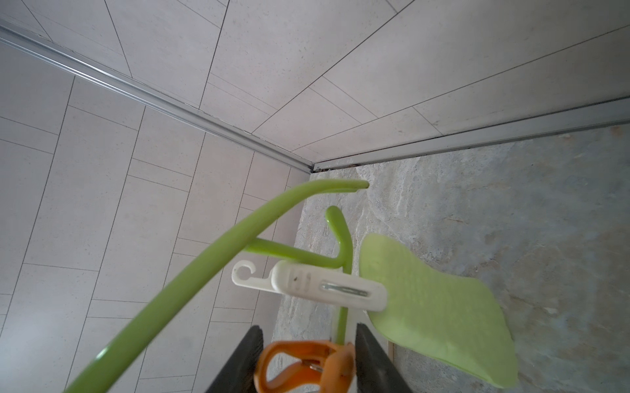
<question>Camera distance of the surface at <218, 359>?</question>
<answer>63.5 cm</answer>
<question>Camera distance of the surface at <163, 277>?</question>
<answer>55.8 cm</answer>
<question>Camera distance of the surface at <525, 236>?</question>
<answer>24.1 cm</answer>
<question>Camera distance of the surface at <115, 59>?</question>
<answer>41.1 cm</answer>
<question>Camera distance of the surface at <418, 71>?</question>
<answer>25.6 cm</answer>
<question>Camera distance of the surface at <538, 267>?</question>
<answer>22.7 cm</answer>
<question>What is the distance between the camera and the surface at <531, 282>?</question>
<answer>22.8 cm</answer>
